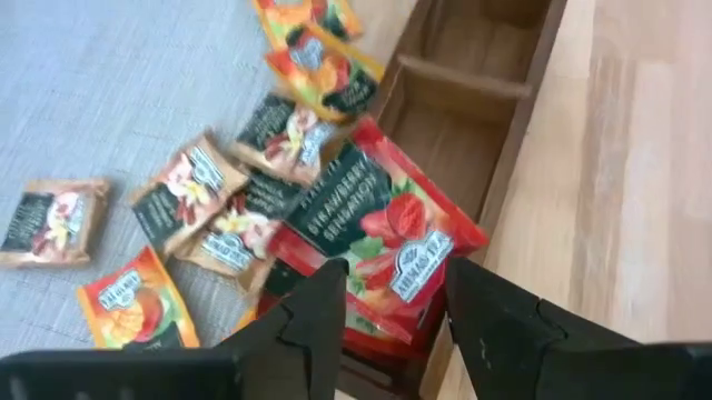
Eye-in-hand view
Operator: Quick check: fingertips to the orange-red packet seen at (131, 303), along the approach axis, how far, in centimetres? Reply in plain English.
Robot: Measured along the approach axis, the fingertips are short of the orange-red packet seen at (131, 303) by 8.5 centimetres.
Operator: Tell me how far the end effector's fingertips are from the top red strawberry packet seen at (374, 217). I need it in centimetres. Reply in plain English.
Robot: The Euclidean distance from the gripper fingertips to the top red strawberry packet seen at (374, 217) is 3.3 centimetres.
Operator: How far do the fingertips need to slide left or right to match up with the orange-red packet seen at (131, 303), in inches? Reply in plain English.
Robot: Seen from the wrist camera, the orange-red packet seen at (131, 303) is offset from the fingertips by 5.8 inches left.
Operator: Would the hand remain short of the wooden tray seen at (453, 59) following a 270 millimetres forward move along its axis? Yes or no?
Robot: no
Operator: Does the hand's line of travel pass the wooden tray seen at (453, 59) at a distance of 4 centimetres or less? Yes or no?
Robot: no
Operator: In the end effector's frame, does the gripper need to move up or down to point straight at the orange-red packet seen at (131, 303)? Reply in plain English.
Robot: To aim directly at the orange-red packet seen at (131, 303), the end effector must shift, in its own frame, down.
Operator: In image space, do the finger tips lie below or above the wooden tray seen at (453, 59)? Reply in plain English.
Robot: In the photo, the finger tips are below the wooden tray seen at (453, 59).
